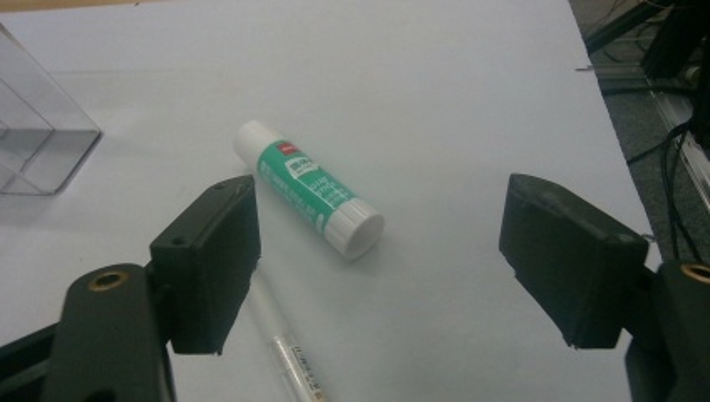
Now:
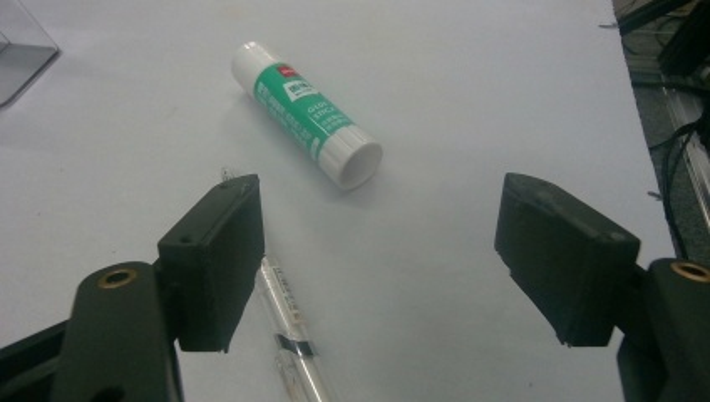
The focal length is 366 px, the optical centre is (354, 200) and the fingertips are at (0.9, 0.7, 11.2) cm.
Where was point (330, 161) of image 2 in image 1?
[336, 236]
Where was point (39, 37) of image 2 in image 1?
[81, 121]
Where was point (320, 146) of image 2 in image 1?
[325, 221]
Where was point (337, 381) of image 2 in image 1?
out of view
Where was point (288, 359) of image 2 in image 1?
out of view
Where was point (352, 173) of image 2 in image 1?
[357, 244]
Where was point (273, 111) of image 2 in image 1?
[277, 188]
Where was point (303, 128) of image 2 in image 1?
[307, 204]
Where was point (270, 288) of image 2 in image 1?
[291, 369]
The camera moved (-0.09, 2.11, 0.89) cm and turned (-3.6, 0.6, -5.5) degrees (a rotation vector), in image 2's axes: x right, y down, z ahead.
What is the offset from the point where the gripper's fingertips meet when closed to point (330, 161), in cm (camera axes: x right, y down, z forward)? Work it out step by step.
In image 1: (336, 236)
Lens distortion: small
With the camera's turn undone = (336, 236) rotated by (3.6, -0.6, 5.5) degrees = (330, 211)
Disparity in y = 211 - 161 = 50 px
Pixels from centre = 211 - 200 = 11 px
Depth = (focal length * move down - pixels from centre * move ahead) / disparity = (366 * 2.11 - 11 * 0.89) / 50 = (772.26 - 9.79) / 50 = 762.47 / 50 = 15.2 cm
Right of the camera = (x - centre x) * depth / focal length = (330 - 354) * 15.2 / 366 = -1.0 cm
Down from the camera = (y - centre y) * depth / focal length = (161 - 200) * 15.2 / 366 = -1.6 cm
From the fingertips = (right, down, depth) - fingertips = (-1.0, -1.6, 15.2) - (0.9, 0.7, 11.2) = (-1.9, -2.3, 4.0) cm
Between the fingers? no
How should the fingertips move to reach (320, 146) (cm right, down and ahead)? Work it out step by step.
In image 1: (325, 221)
Lens distortion: small
With the camera's turn undone = (325, 221) rotated by (3.6, -0.6, 5.5) degrees = (320, 195)
Disparity in y = 195 - 146 = 49 px
Pixels from centre = 195 - 200 = -5 px
Depth = (focal length * move down - pixels from centre * move ahead) / disparity = (366 * 2.11 - (-5) * 0.89) / 49 = (772.26 - (-4.45)) / 49 = 776.71 / 49 = 15.9 cm
Right of the camera = (x - centre x) * depth / focal length = (320 - 354) * 15.9 / 366 = -1.5 cm
Down from the camera = (y - centre y) * depth / focal length = (146 - 200) * 15.9 / 366 = -2.3 cm
From the fingertips = (right, down, depth) - fingertips = (-1.5, -2.3, 15.9) - (0.9, 0.7, 11.2) = (-2.4, -3.0, 4.7) cm
Between the fingers? no
